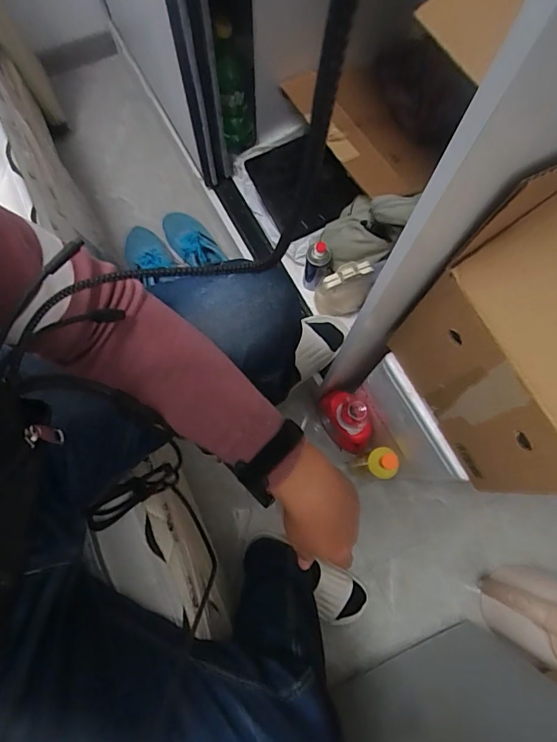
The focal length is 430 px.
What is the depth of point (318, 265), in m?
0.918
